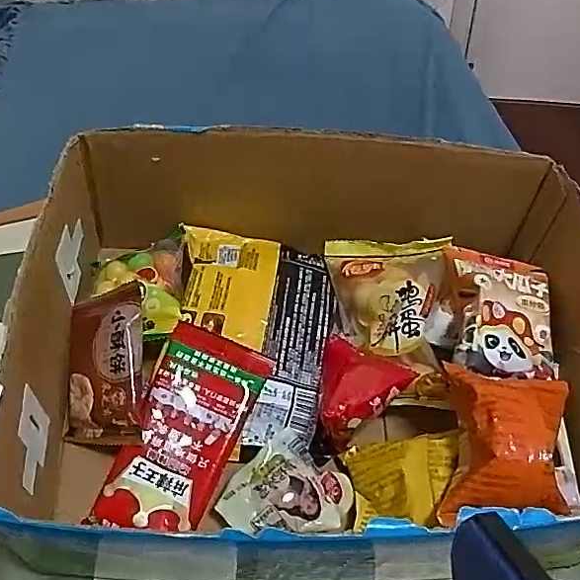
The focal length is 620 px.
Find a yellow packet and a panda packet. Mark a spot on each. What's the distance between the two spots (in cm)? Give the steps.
Yellow packet: at (232, 283), depth ≈ 35.8 cm
Panda packet: at (504, 312), depth ≈ 32.5 cm
Offset in the image plane ≈ 15.8 cm
Depth offset = 35.8 - 32.5 = 3.3 cm
Distance = √(offset in the image plane² + depth offset²) = √(15.8² + 3.3²) = 16.1 cm
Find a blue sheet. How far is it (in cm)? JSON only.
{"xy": [247, 65], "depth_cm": 114.7}
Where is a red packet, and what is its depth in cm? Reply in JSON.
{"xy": [188, 431], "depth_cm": 31.0}
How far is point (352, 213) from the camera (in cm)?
38.4
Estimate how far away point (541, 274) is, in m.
0.345
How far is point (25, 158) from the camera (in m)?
1.012
